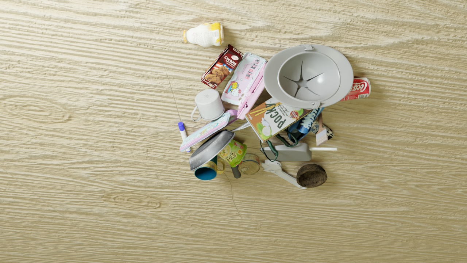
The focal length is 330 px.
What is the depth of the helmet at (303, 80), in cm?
98.1
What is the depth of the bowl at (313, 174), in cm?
135.0
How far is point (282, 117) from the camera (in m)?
1.023
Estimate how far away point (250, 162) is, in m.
1.302
